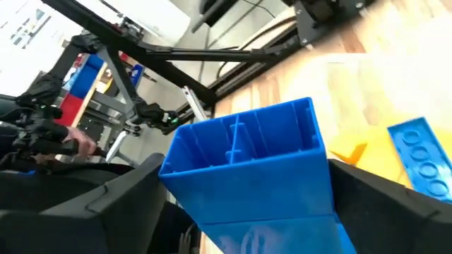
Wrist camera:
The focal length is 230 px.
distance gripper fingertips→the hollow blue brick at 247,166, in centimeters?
2.7
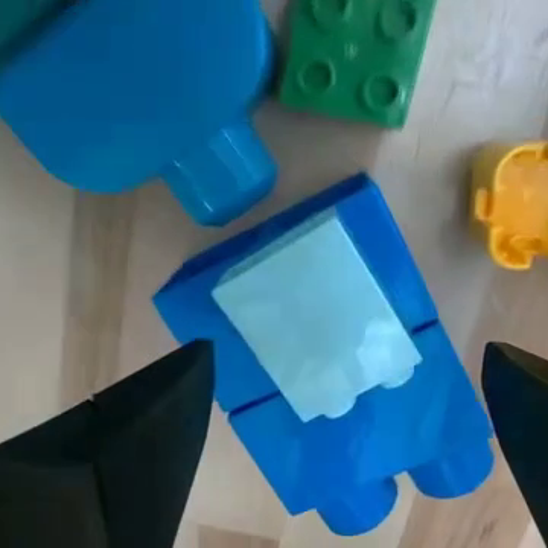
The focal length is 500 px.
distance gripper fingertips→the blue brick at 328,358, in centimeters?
0.9
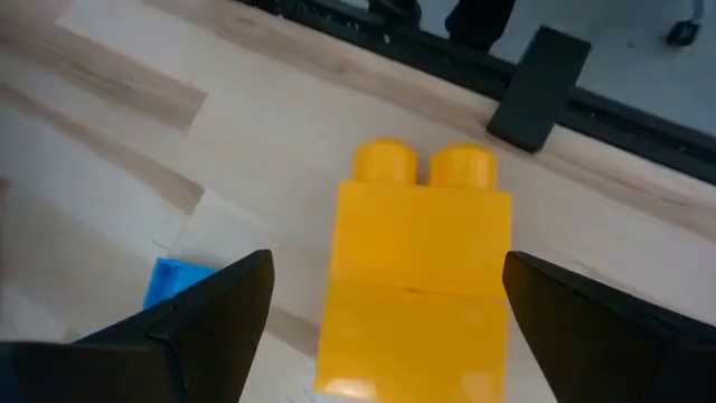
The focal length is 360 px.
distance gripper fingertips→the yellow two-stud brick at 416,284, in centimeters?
2.8
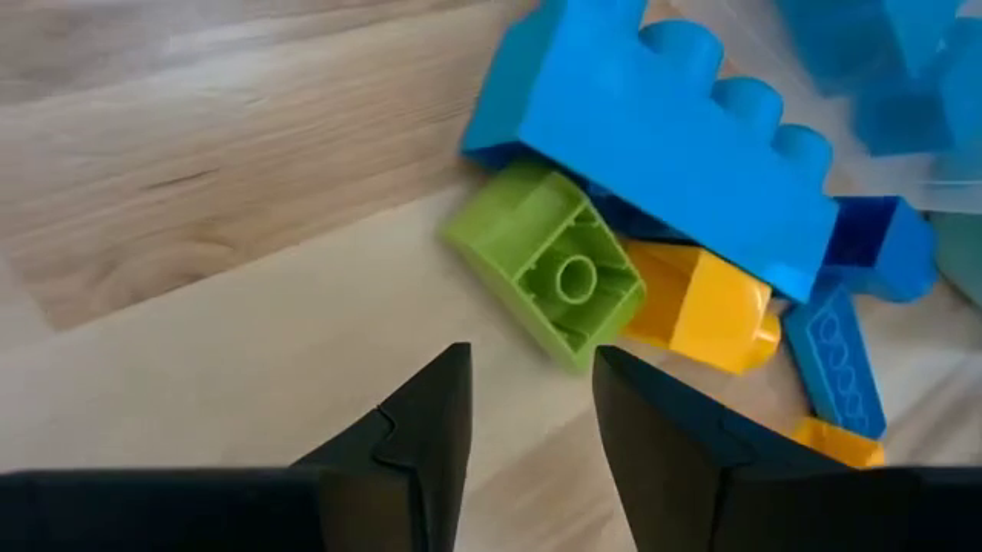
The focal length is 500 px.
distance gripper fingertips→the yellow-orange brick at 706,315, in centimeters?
6.7
